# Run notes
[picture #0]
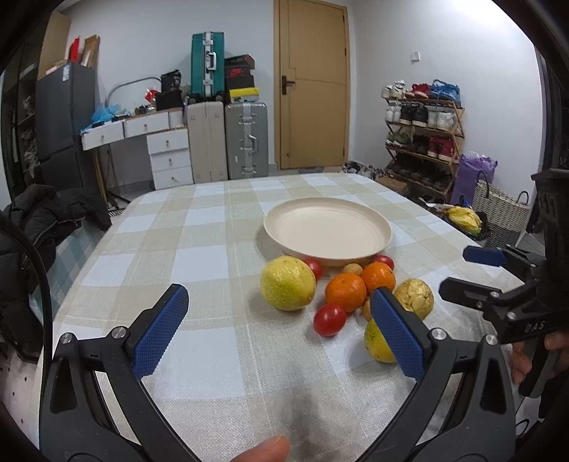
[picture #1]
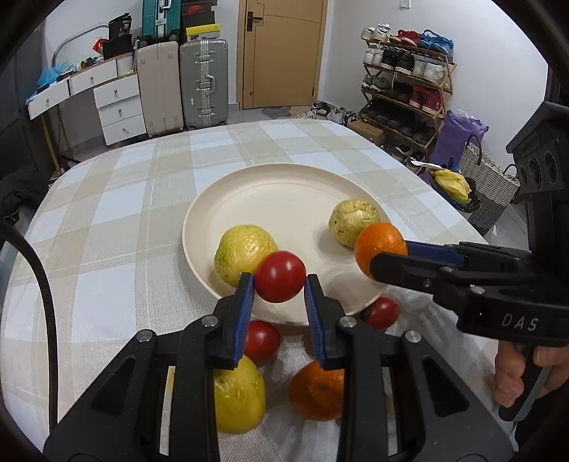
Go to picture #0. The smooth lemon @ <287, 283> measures 5 cm across.
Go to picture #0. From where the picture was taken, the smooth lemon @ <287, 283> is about 19 cm away.
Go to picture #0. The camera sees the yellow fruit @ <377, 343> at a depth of 14 cm.
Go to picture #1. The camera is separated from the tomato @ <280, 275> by 11 cm.
